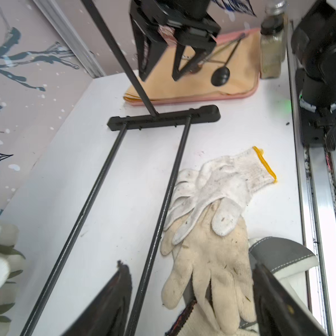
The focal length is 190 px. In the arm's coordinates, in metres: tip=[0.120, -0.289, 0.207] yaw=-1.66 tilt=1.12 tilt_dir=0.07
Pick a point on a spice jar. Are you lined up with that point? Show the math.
Spice jar: pixel (272, 46)
Going straight down, the gripper lands at: (235, 292)
Gap right in the picture ≈ 0.141 m
Gap up in the picture ≈ 0.393 m
Picture right, in the arm's axes = (cos(yaw), sin(yaw)) = (cos(-1.66), sin(-1.66)) = (-0.089, -0.996)
Picture up, in the arm's axes = (-sin(yaw), cos(yaw)) = (0.996, -0.089)
Move = gap right * picture right + gap up * picture up = 0.141 * (-0.089, -0.996) + 0.393 * (0.996, -0.089) = (0.379, -0.175) m
Target = tip + move = (0.120, -0.289) + (0.379, -0.175) = (0.499, -0.464) m
Length of the move = sqrt(0.379^2 + (-0.175)^2) = 0.417 m
Lined up (within 0.02 m)? 0.417 >= 0.02, so no
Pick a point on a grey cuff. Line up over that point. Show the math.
Grey cuff: pixel (281, 253)
Going straight down, the gripper lands at: (235, 292)
Gap right in the picture ≈ 0.062 m
Gap up in the picture ≈ 0.037 m
Picture right, in the arm's axes = (cos(yaw), sin(yaw)) = (cos(-1.66), sin(-1.66)) = (-0.089, -0.996)
Picture up, in the arm's axes = (-sin(yaw), cos(yaw)) = (0.996, -0.089)
Move = gap right * picture right + gap up * picture up = 0.062 * (-0.089, -0.996) + 0.037 * (0.996, -0.089) = (0.031, -0.065) m
Target = tip + move = (0.120, -0.289) + (0.031, -0.065) = (0.151, -0.354) m
Length of the move = sqrt(0.031^2 + (-0.065)^2) = 0.072 m
Lined up before moving (within 0.02 m)? 0.072 >= 0.02, so no
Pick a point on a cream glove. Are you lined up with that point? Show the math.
Cream glove: pixel (212, 256)
Going straight down, the gripper lands at: (235, 292)
Gap right in the picture ≈ -0.024 m
Gap up in the picture ≈ 0.039 m
Picture right, in the arm's axes = (cos(yaw), sin(yaw)) = (cos(-1.66), sin(-1.66)) = (-0.089, -0.996)
Picture up, in the arm's axes = (-sin(yaw), cos(yaw)) = (0.996, -0.089)
Move = gap right * picture right + gap up * picture up = -0.024 * (-0.089, -0.996) + 0.039 * (0.996, -0.089) = (0.041, 0.020) m
Target = tip + move = (0.120, -0.289) + (0.041, 0.020) = (0.161, -0.269) m
Length of the move = sqrt(0.041^2 + 0.020^2) = 0.046 m
Lined up (within 0.02 m)? 0.046 >= 0.02, so no
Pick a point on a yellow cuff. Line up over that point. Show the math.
Yellow cuff: pixel (265, 164)
Going straight down, the gripper lands at: (235, 292)
Gap right in the picture ≈ 0.077 m
Gap up in the picture ≈ 0.176 m
Picture right, in the arm's axes = (cos(yaw), sin(yaw)) = (cos(-1.66), sin(-1.66)) = (-0.089, -0.996)
Picture up, in the arm's axes = (-sin(yaw), cos(yaw)) = (0.996, -0.089)
Move = gap right * picture right + gap up * picture up = 0.077 * (-0.089, -0.996) + 0.176 * (0.996, -0.089) = (0.168, -0.092) m
Target = tip + move = (0.120, -0.289) + (0.168, -0.092) = (0.288, -0.381) m
Length of the move = sqrt(0.168^2 + (-0.092)^2) = 0.192 m
Lined up before moving (within 0.02 m)? 0.192 >= 0.02, so no
